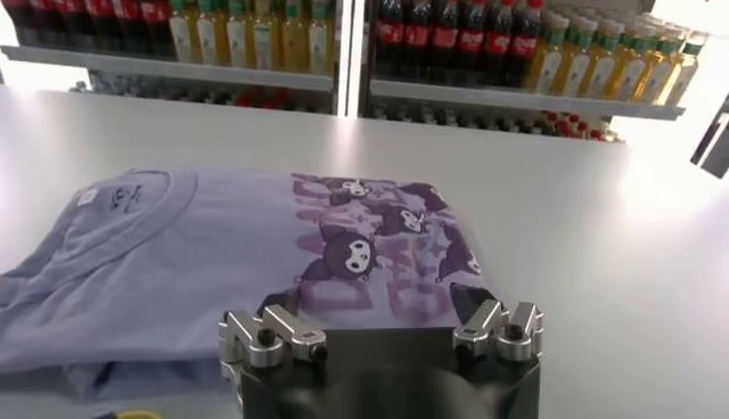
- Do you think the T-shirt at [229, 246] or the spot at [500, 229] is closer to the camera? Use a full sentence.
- In the depth comparison of the T-shirt at [229, 246] and the spot at [500, 229], the closer one is the T-shirt at [229, 246].
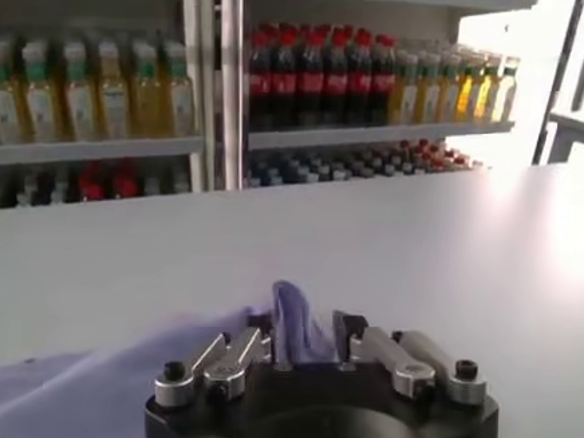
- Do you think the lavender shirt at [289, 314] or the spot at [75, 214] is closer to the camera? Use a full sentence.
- In the depth comparison of the lavender shirt at [289, 314] and the spot at [75, 214], the closer one is the lavender shirt at [289, 314].
